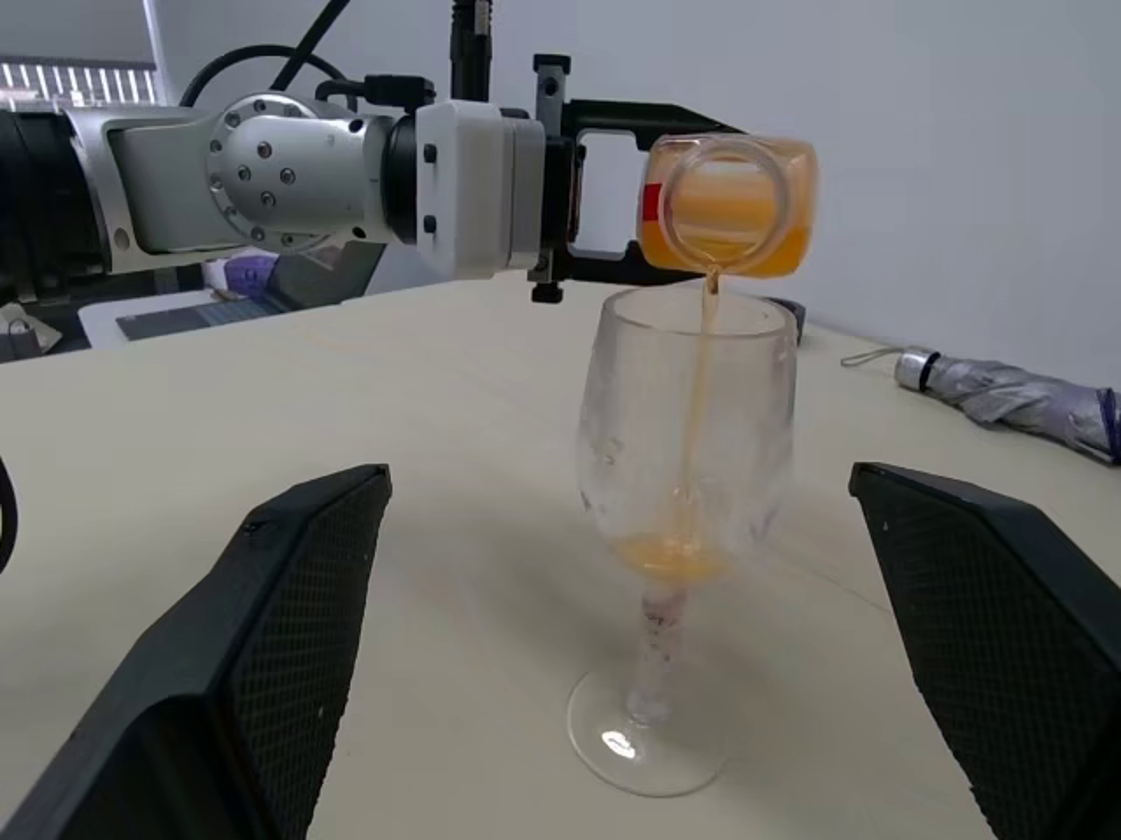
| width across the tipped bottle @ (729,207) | 5 cm |
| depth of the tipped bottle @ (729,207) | 20 cm |
